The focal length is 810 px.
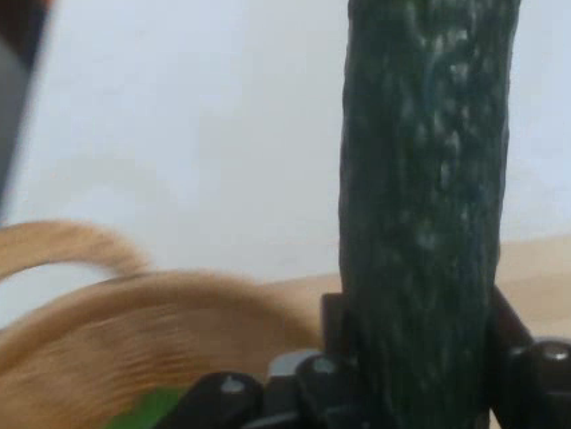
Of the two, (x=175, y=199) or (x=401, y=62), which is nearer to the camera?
(x=401, y=62)

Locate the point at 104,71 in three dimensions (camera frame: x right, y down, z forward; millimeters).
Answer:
(-121, -97, 541)

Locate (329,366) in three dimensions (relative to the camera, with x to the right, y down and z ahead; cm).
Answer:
(0.7, 2.5, 13.2)

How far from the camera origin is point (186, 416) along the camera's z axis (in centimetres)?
12.3

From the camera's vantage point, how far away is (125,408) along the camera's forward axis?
42.7 centimetres

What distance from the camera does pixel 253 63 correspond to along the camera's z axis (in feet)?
1.73

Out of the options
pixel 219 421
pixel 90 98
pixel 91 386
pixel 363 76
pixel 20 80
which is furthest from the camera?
pixel 20 80

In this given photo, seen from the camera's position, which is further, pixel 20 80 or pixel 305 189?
pixel 20 80

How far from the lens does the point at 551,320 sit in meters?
0.42

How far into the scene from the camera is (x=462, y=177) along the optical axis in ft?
0.46

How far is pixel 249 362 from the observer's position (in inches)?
16.20

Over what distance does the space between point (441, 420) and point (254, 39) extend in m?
0.41

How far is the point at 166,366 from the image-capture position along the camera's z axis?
427 millimetres

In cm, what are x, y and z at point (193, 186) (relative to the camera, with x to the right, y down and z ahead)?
(-5.7, -1.7, 49.7)

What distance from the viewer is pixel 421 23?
136 millimetres

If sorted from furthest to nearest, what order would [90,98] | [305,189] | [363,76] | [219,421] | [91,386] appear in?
[90,98], [305,189], [91,386], [363,76], [219,421]

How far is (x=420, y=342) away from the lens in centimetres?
14.7

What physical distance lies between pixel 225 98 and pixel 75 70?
4.31 inches

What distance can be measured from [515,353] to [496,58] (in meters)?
0.05

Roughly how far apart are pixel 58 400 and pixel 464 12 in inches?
13.60

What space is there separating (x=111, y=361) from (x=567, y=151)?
0.28 metres

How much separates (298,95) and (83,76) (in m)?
0.15

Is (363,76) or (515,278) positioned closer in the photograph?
(363,76)
